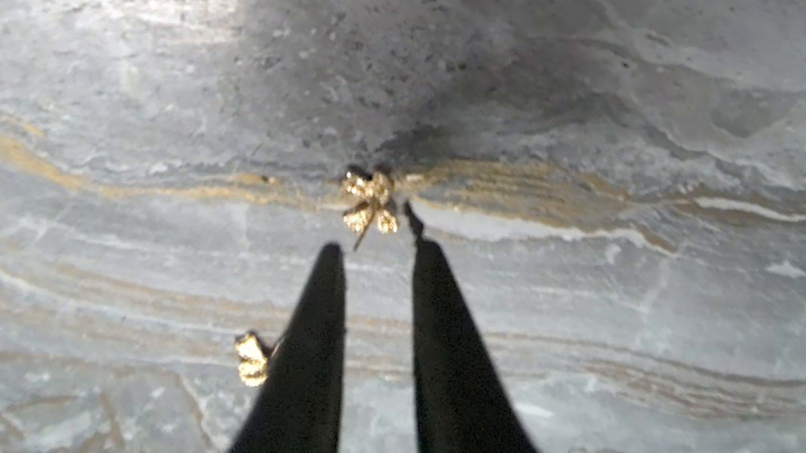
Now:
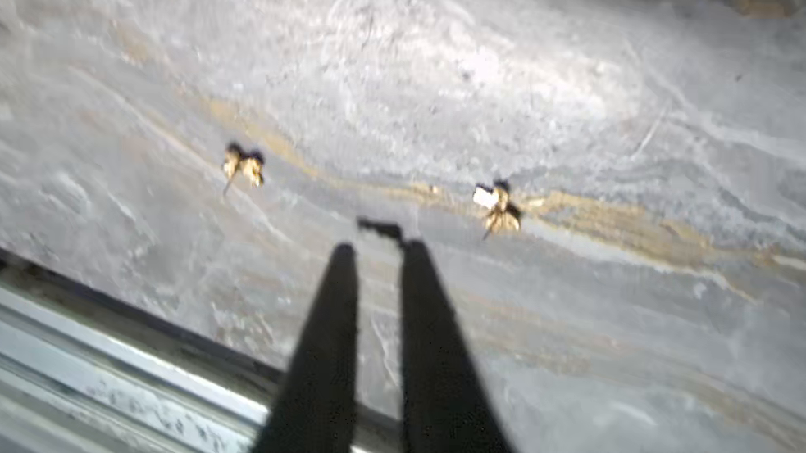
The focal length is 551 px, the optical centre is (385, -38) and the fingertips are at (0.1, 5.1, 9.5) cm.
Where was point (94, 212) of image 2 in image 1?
out of view
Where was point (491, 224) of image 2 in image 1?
[354, 220]
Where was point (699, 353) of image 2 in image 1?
[606, 326]
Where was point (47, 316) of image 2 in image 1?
out of view
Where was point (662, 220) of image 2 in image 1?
[576, 176]
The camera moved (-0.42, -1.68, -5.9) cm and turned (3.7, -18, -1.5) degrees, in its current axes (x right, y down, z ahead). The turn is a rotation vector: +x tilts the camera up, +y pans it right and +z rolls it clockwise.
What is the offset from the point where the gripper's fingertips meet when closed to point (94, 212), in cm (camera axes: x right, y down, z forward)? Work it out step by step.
Match in image 1: out of view, so can't triangulate
Depth by eye ≈ 22.2 cm
Right of the camera ≈ -11.7 cm
Down from the camera ≈ 9.4 cm
From the fingertips = (right, down, depth) − fingertips = (-11.7, 9.4, 22.2) − (0.1, 5.1, 9.5) = (-11.8, 4.3, 12.7) cm
Between the fingers? no
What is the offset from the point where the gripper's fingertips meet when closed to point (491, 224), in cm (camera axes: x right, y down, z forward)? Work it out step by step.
Match in image 1: (354, 220)
Lens distortion: small, but non-square pixels can throw off triangulation
Depth by eye ≈ 17.2 cm
Right of the camera ≈ 3.3 cm
Down from the camera ≈ 7.7 cm
From the fingertips = (right, down, depth) − fingertips = (3.3, 7.7, 17.2) − (0.1, 5.1, 9.5) = (3.2, 2.6, 7.7) cm
Between the fingers? no
